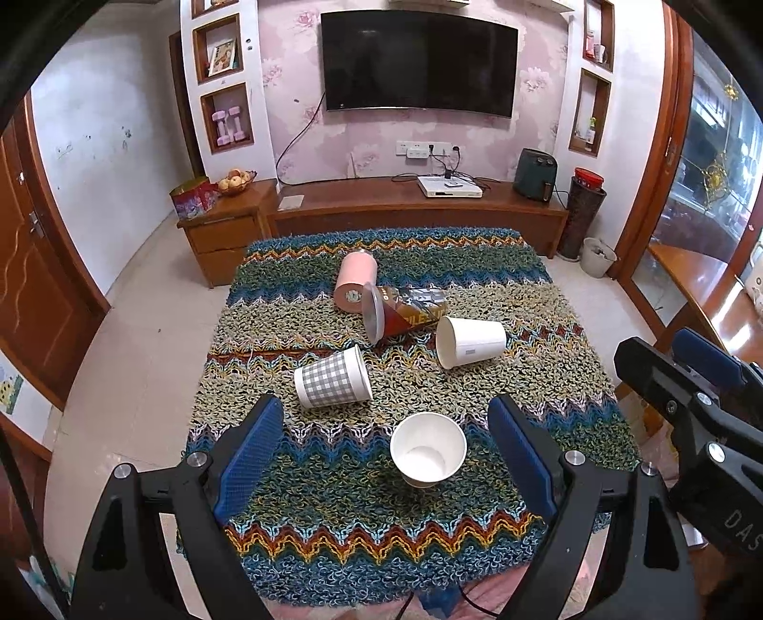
Question: Keeping the plain white cup @ 470,341 where it is, which way must the checked cup @ 333,384 be moved to reach it, right or left?
Answer: right

Question: Pretend the robot grabs the pink cup @ 355,282 and brings it to the plain white cup @ 470,341. Does the gripper carry it left or right in the frame?
Answer: right

Question: In the camera image, is the pink cup @ 355,282 up or down from the checked cup @ 333,384?
Answer: up

Question: Looking at this image, is the plain white cup @ 470,341 too wide for a gripper whose fingers open to 0.9 in? Write 1 for yes and 0 for no.
Answer: 1

Question: Please say whether the checked cup @ 333,384 is too wide for gripper fingers that open to 6 in. Write 1 for yes and 0 for no.
Answer: 0

Question: What 3D move in camera directions (left/right, up/down, forward/back) takes the lidded printed cup @ 403,315 to the position of the pink cup @ 355,282?
Answer: left: 2.7 in, up: 2.0 in, forward: 1.6 in

